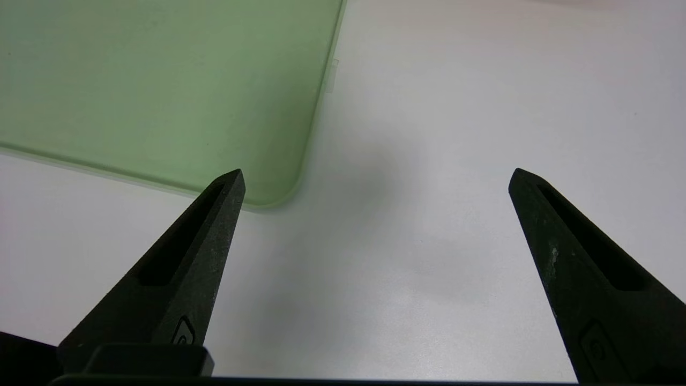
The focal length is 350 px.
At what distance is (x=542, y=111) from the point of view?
0.937 ft

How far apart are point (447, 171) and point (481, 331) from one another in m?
0.126

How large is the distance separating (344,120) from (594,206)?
0.691 ft

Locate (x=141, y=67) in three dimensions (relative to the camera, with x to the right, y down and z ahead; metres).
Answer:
(-0.181, -0.113, 0.305)

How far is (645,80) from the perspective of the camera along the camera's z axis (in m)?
0.285

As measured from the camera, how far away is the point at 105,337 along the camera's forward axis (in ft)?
0.201

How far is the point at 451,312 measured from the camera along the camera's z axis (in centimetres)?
26.5

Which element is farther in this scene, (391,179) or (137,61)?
(137,61)

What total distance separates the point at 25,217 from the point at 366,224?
289 mm

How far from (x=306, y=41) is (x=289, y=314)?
0.230m

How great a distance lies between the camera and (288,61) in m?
0.300

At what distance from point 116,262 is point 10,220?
102mm

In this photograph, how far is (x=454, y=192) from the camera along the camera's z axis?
0.915ft

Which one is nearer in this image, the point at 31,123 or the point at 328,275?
the point at 328,275

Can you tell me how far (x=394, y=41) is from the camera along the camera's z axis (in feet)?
0.985

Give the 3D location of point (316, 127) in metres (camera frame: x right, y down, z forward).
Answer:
(-0.025, -0.057, 0.292)

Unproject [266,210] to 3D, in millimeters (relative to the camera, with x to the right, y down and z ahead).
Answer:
(-65, 13, 284)

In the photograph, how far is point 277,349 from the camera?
10.52 inches

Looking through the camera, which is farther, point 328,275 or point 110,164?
point 110,164

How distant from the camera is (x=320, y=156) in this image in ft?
0.946
